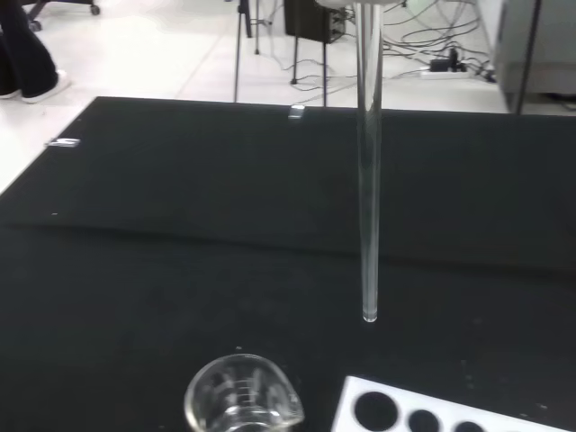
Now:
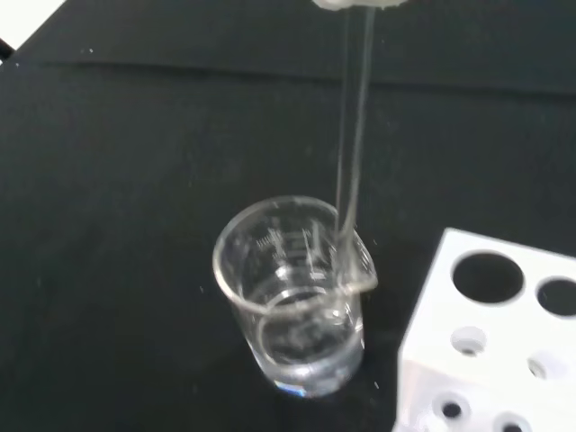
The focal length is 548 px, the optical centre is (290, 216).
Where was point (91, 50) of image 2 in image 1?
[55, 213]
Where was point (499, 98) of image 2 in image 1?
[386, 263]
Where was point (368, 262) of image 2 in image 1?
[296, 402]
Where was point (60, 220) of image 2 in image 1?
[35, 368]
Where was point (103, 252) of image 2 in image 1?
[75, 396]
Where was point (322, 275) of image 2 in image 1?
[261, 412]
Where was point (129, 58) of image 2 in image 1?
[91, 221]
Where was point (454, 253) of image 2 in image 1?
[353, 393]
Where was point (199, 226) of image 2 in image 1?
[157, 370]
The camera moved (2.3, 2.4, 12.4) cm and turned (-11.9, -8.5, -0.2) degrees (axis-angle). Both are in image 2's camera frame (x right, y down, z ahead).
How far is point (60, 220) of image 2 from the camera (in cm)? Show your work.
Same point in image 1: (35, 368)
Lens distortion: small
Corrected for the turn = (35, 368) rotated by (11.9, 8.5, 0.2) degrees = (135, 245)
Parallax in x = 135 - 60 = 75 px
Pixels from centre = 135 - 290 = -155 px
Depth = (focal length * move right - pixels from centre * move ahead) / parallax = (548 * 2.3 - (-155) * 12.4) / 75 = (1260.4 - (-1922)) / 75 = 3182.4 / 75 = 42.4 cm
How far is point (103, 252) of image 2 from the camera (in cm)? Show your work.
Same point in image 1: (75, 396)
Lens distortion: small
Corrected for the turn = (75, 396) rotated by (11.9, 8.5, 0.2) degrees = (171, 271)
Parallax in x = 171 - 103 = 68 px
Pixels from centre = 171 - 290 = -119 px
Depth = (focal length * move right - pixels from centre * move ahead) / parallax = (548 * 2.3 - (-119) * 12.4) / 68 = (1260.4 - (-1475.6)) / 68 = 2736 / 68 = 40.2 cm
